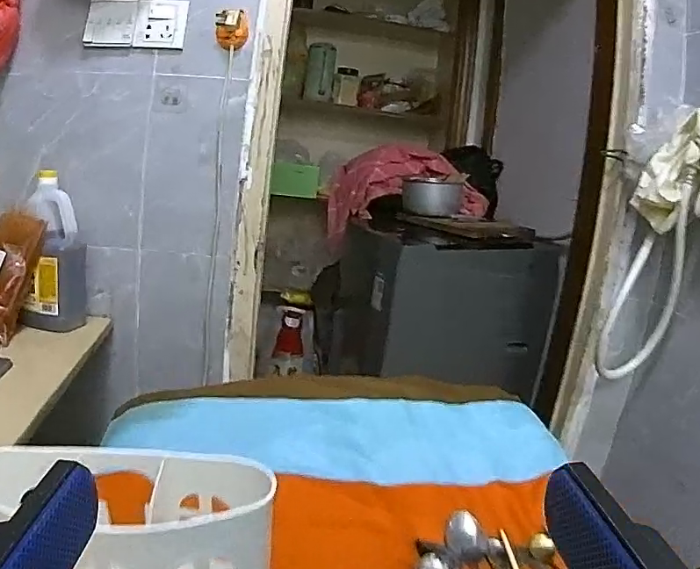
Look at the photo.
The distance from the camera to point (86, 505) is 9.8cm.
Point (619, 187) lies at roughly 98.6cm from the camera.
Going straight from point (619, 187) to point (103, 248) covers 97.8cm.
Seen from the camera, point (44, 3) lies at a depth of 72.7cm.
